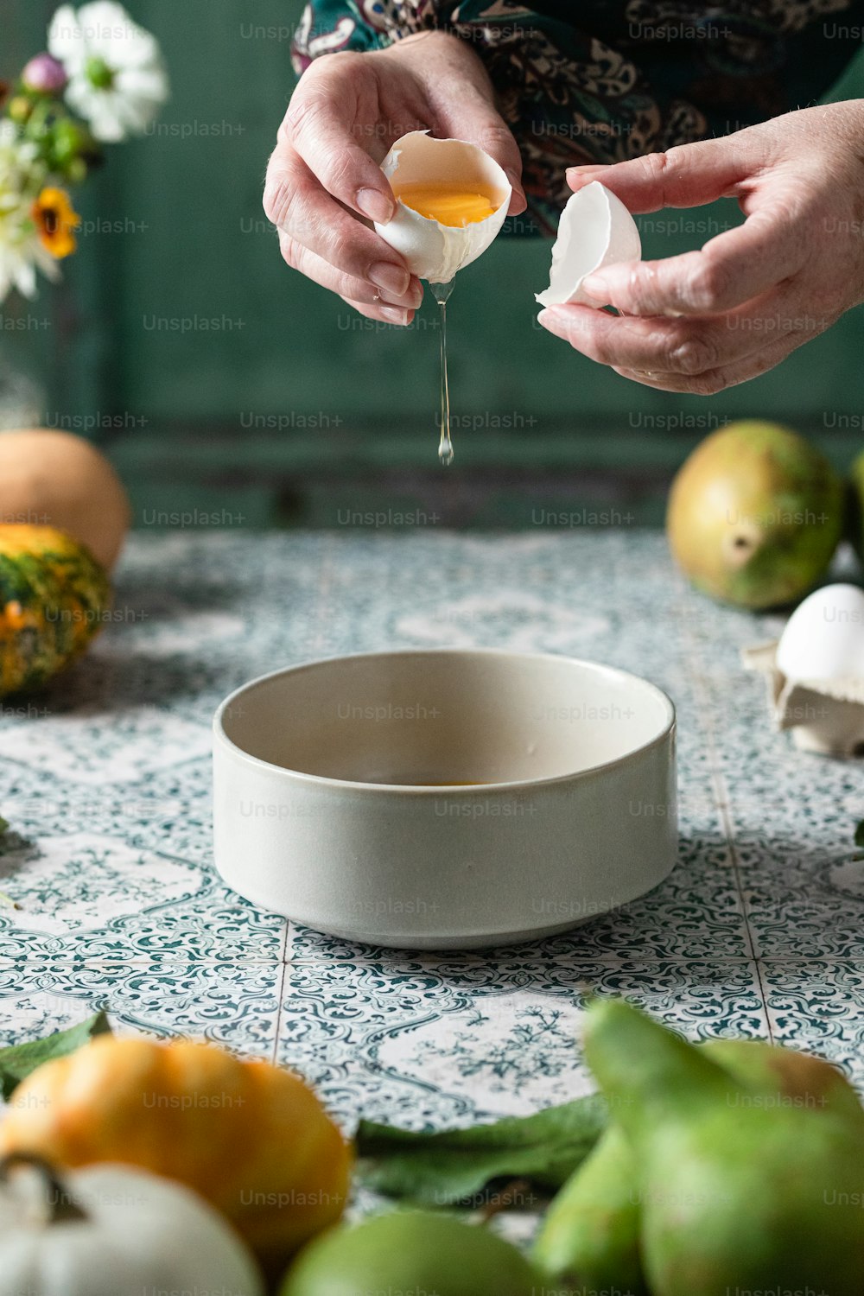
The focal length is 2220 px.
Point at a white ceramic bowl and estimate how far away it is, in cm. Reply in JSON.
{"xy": [409, 816], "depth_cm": 64.0}
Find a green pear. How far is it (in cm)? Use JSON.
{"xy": [755, 515], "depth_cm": 103.0}
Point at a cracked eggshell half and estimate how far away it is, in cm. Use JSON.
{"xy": [428, 233], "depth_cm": 72.0}
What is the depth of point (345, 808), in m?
0.644
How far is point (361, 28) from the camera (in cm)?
87.9
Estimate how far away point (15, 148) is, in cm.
108.1
